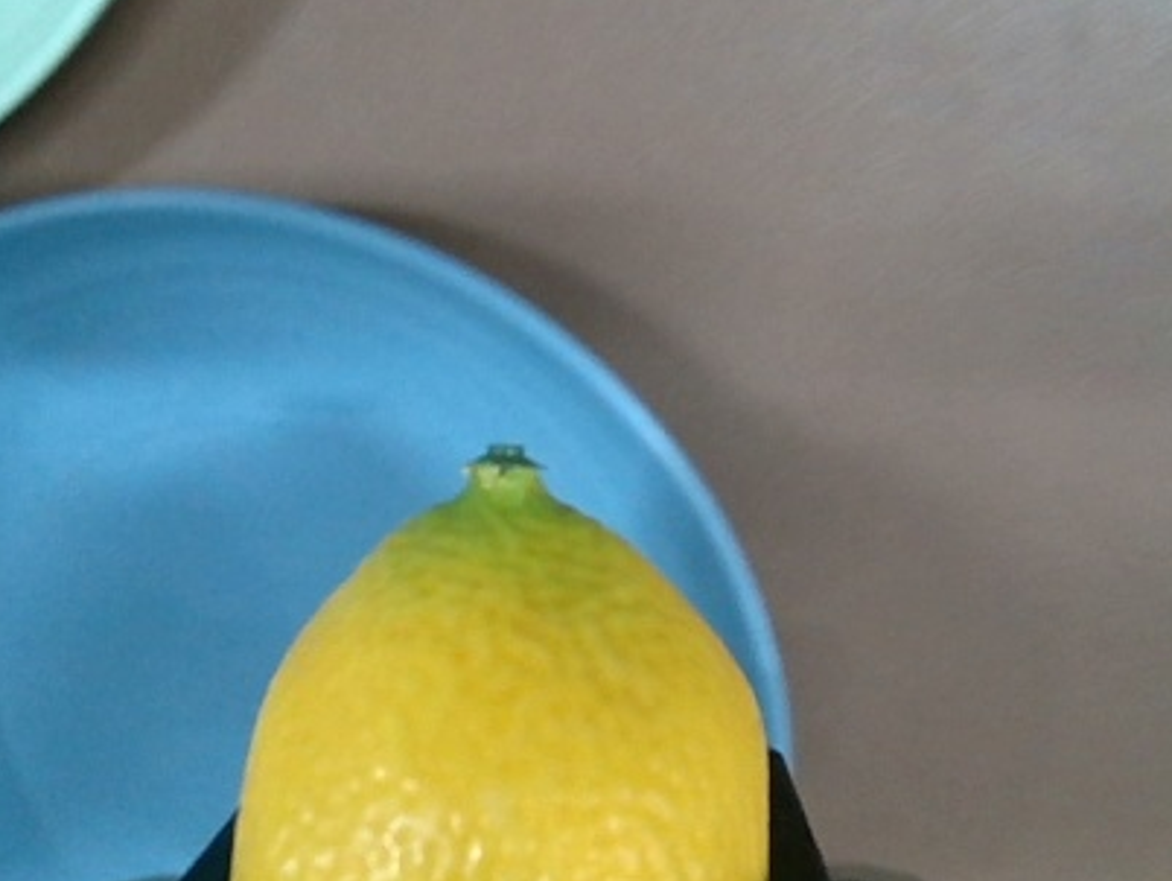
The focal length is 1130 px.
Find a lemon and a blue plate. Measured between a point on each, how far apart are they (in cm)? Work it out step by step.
Lemon: at (499, 844), depth ≈ 9.7 cm
Blue plate: at (16, 526), depth ≈ 19.9 cm
Difference across the image ≈ 9.6 cm
Depth difference = 19.9 - 9.7 = 10.2 cm
Total distance = sqrt(difference across the image^2 + depth difference^2) = sqrt(9.6^2 + 10.2^2) = 14.0 cm
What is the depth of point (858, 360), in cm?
19.6
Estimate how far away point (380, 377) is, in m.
0.19
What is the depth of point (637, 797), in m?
0.10
